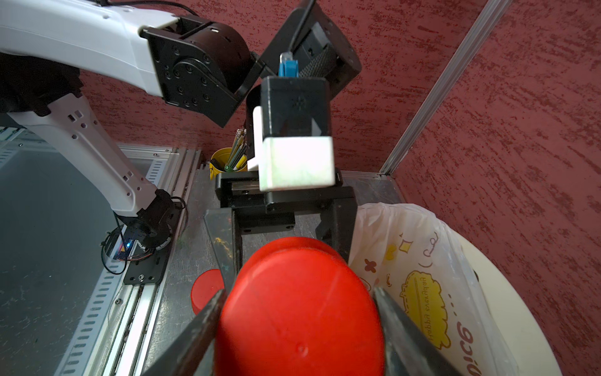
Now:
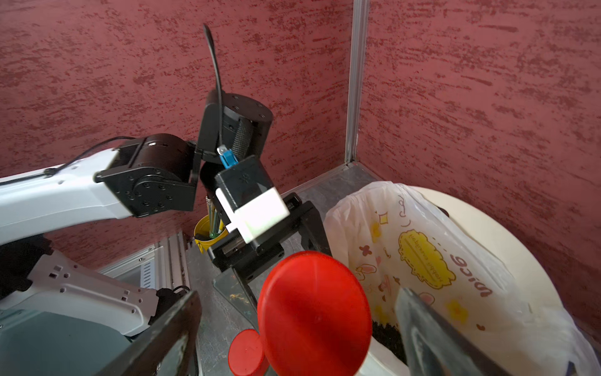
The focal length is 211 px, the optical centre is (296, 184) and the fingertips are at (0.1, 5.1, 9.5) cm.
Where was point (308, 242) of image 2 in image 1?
[326, 232]
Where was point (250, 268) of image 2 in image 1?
[252, 221]
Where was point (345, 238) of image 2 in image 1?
[359, 244]
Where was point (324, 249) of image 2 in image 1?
[342, 251]
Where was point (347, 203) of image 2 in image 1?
[378, 210]
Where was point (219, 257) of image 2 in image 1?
[224, 190]
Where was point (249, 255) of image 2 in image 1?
[257, 207]
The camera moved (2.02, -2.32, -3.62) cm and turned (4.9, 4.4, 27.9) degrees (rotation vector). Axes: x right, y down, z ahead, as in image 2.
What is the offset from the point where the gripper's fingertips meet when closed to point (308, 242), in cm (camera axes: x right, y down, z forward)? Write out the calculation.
Same point in image 1: (326, 232)
Lens distortion: small
Without the rotation = (326, 232) rotated by (-4.9, -4.4, -27.9) degrees = (334, 234)
Disparity in x = 334 - 308 = 26 px
Pixels from centre = 334 - 296 = 38 px
Depth = (focal length · move right - pixels from centre · move ahead) / disparity = (211 · 2.02 - 38 · (-3.62)) / 26 = (426.22 - (-137.56)) / 26 = 563.78 / 26 = 21.7 cm
Right of the camera ≈ 1.2 cm
Down from the camera ≈ 5.5 cm
From the fingertips = (right, down, depth) - fingertips = (1.2, 5.5, 21.7) - (0.1, 5.1, 9.5) = (1.1, 0.4, 12.2) cm
Is that point where the fingertips would close? no
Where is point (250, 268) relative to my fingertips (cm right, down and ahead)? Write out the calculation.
Same point in image 1: (252, 221)
Lens distortion: small, but non-square pixels can throw off triangulation
Estimated depth ≈ 21.8 cm
Right of the camera ≈ -4.8 cm
Down from the camera ≈ 8.1 cm
From the fingertips = (right, down, depth) - fingertips = (-4.8, 8.1, 21.8) - (0.1, 5.1, 9.5) = (-4.9, 3.0, 12.3) cm
Is that point where the fingertips would close? no
